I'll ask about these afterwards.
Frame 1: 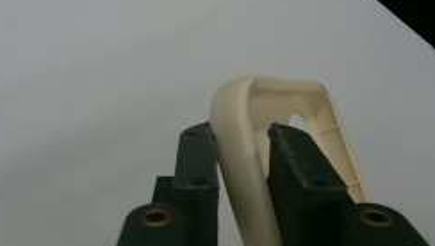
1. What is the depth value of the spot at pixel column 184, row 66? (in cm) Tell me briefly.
Looks like 30.5 cm.
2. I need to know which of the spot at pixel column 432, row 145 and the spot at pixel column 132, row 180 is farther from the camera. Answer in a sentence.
The spot at pixel column 432, row 145 is deeper.
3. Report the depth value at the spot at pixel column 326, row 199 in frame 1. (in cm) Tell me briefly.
Around 7.6 cm.
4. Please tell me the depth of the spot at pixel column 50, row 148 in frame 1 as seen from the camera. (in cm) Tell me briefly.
23.6 cm, roughly.
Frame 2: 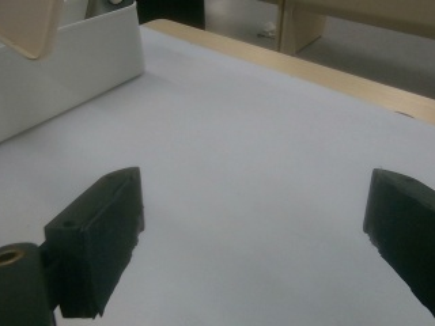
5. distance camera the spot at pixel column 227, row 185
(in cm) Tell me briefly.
Approximately 27.9 cm.
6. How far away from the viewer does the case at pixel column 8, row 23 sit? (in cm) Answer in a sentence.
I'd estimate 23.9 cm.
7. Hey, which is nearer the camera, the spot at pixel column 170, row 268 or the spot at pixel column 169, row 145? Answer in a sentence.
I'd say the spot at pixel column 170, row 268.
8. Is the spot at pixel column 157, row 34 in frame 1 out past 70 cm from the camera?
no
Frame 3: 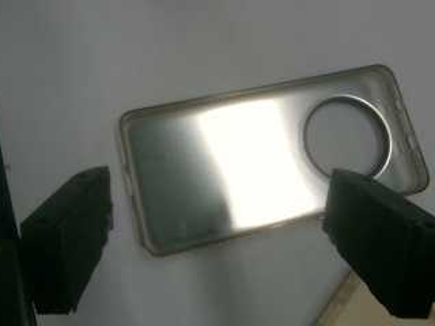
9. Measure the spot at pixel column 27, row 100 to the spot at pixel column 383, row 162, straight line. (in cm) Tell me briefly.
roughly 21.4 cm
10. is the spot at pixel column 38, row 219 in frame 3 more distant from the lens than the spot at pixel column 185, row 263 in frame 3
no
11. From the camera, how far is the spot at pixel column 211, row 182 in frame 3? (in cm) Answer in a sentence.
I'd estimate 17.0 cm.
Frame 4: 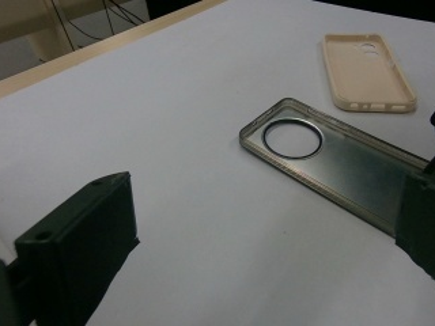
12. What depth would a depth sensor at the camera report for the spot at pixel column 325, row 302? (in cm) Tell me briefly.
16.6 cm, roughly.
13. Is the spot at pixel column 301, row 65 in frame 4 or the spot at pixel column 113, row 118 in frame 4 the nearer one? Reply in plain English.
Looks like the spot at pixel column 113, row 118 in frame 4.
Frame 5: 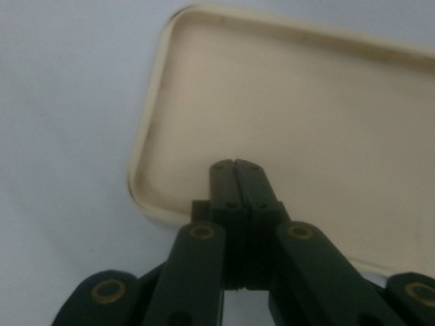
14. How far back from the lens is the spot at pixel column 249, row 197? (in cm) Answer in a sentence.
It's about 7.9 cm away.
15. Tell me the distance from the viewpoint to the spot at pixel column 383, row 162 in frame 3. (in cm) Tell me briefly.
Approximately 19.0 cm.
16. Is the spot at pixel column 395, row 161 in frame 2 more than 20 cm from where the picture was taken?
yes
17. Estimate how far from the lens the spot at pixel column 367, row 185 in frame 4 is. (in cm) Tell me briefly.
22.4 cm or so.
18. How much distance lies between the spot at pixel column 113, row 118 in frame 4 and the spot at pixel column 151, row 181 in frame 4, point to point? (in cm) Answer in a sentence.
They're about 10.6 cm apart.
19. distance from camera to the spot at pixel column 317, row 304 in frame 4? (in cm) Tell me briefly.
16.5 cm from the camera.
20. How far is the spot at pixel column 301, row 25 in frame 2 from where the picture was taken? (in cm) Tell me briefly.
Roughly 184.9 cm from the viewpoint.
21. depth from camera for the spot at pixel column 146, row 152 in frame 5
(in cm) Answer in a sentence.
I'd estimate 12.3 cm.
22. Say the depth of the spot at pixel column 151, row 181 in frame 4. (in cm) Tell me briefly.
Maybe 24.6 cm.
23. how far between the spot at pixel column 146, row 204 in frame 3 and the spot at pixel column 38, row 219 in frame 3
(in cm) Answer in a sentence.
I'd say 9.8 cm.
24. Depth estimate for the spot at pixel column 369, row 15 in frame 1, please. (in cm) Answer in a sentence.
It's 41.9 cm away.
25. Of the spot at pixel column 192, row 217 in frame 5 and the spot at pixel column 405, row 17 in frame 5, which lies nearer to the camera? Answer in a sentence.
The spot at pixel column 192, row 217 in frame 5 is the nearer one.
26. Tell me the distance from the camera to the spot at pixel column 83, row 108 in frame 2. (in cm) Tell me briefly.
Looks like 37.9 cm.
